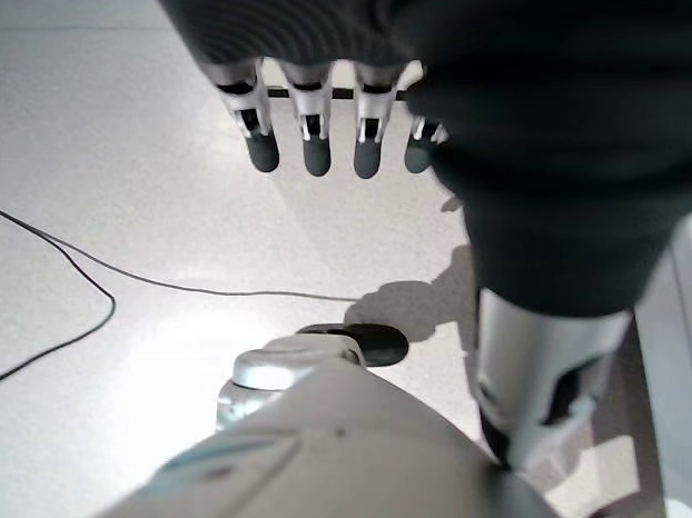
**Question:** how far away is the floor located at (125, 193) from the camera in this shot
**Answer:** Approximately 69.2 centimetres.

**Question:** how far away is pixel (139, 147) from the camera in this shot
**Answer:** Approximately 72.0 centimetres.

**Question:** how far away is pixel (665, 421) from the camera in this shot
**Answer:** Approximately 46.1 centimetres.

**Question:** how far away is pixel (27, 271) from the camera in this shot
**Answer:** Approximately 65.0 centimetres.

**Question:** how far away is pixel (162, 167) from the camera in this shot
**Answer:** Approximately 70.7 centimetres.

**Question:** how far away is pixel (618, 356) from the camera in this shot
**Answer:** Approximately 58.4 centimetres.

